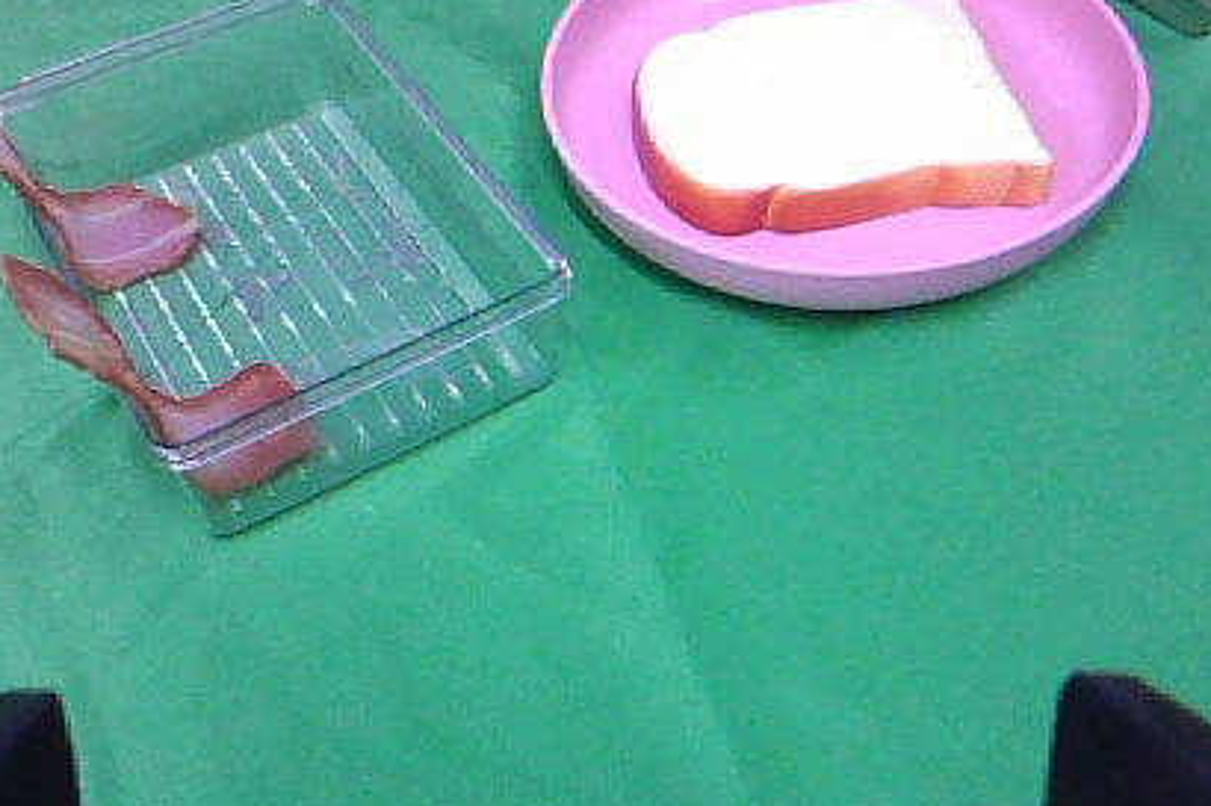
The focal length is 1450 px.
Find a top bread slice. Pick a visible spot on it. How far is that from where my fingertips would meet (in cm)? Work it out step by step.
Where the fingertips would meet: pixel (555, 784), depth ≈ 12.1 cm
Top bread slice: pixel (846, 110), depth ≈ 50.6 cm
Forward = object depth - fingertip depth = 50.6 - 12.1 = 38.5 cm
Right of the fingertips ≈ 10.0 cm
Down from the fingertips ≈ -13.2 cm
Total distance = sqrt(forward^2 + right^2 + down^2) = sqrt(38.5^2 + 10.0^2 + (-13.2)^2) = 41.9 cm
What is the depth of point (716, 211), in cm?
49.5
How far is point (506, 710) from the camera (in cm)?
39.4
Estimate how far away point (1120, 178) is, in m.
0.514
